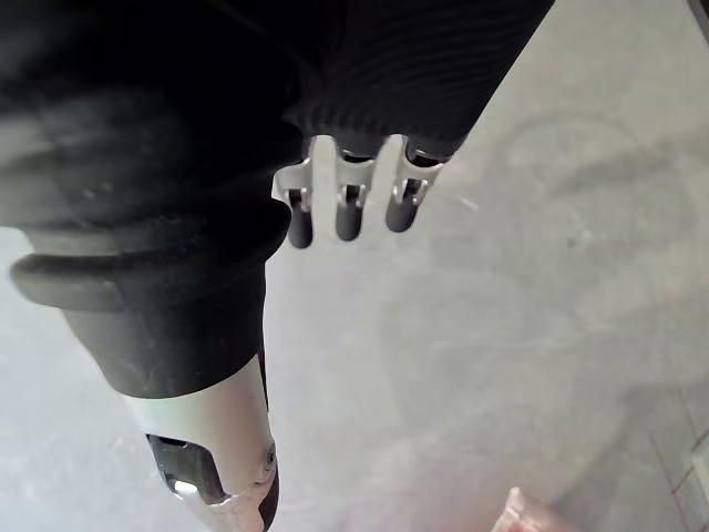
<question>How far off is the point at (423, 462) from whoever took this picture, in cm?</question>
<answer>25.7 centimeters</answer>
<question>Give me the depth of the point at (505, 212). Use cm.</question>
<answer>31.5 centimeters</answer>
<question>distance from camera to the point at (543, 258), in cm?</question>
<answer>31.7 centimeters</answer>
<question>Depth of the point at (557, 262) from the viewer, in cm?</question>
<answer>32.0 centimeters</answer>
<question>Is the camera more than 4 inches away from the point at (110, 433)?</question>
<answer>yes</answer>
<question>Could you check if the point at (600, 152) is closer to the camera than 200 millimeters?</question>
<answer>no</answer>
